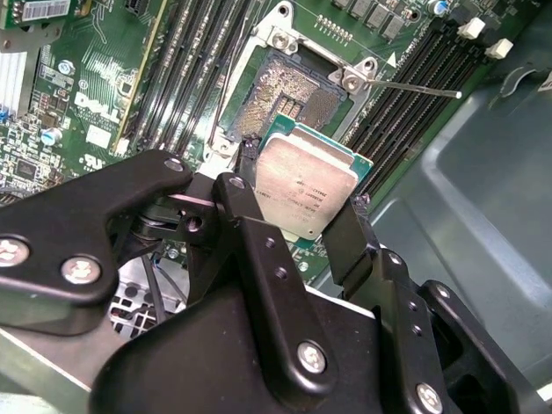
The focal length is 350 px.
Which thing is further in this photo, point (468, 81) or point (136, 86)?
point (468, 81)

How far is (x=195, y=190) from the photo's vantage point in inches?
4.38

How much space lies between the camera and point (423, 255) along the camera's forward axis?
19.2cm

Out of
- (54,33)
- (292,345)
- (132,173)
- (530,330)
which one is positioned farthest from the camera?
(54,33)

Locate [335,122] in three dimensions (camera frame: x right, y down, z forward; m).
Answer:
(0.036, -0.052, 0.213)

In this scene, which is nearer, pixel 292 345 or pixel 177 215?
pixel 292 345

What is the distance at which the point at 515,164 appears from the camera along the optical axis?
0.544 ft

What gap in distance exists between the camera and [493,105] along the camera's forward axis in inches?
7.62

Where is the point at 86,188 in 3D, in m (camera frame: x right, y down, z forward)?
(-0.044, -0.004, 0.080)

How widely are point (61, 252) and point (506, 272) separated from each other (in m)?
0.16

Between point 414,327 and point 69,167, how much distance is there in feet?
0.74

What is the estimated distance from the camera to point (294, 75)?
0.20m

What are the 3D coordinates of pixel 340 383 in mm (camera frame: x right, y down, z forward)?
(13, 35, 69)

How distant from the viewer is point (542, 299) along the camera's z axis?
12.9 centimetres

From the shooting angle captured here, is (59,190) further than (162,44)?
No

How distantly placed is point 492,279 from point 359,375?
0.350 ft

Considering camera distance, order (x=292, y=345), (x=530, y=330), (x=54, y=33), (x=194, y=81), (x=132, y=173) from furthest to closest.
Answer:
1. (x=194, y=81)
2. (x=54, y=33)
3. (x=530, y=330)
4. (x=132, y=173)
5. (x=292, y=345)

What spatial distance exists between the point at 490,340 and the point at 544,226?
0.07m

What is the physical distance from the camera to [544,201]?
0.479 feet

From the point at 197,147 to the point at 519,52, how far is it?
0.624 feet

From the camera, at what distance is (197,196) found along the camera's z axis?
10.9cm

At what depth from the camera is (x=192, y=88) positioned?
19.7 centimetres

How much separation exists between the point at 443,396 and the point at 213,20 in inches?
7.37
